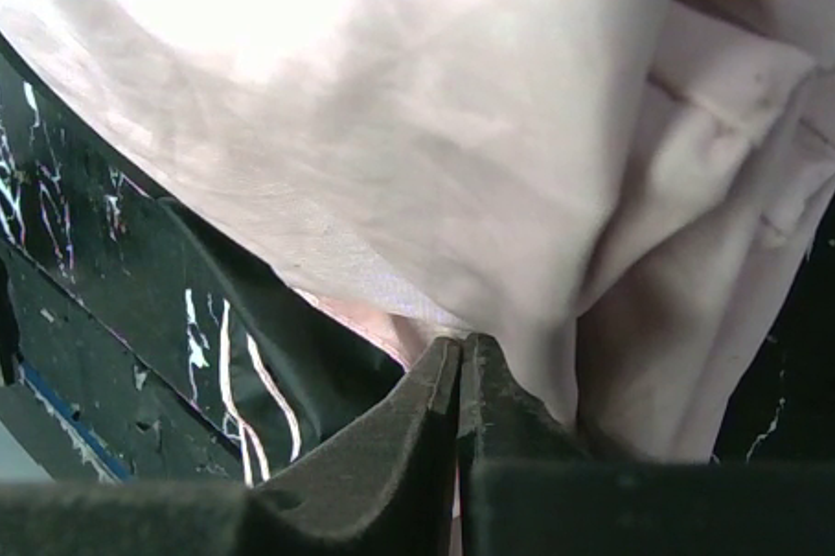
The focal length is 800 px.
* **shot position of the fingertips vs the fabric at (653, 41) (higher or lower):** Lower.
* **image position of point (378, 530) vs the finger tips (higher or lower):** Lower.
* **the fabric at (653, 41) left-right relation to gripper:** Right.
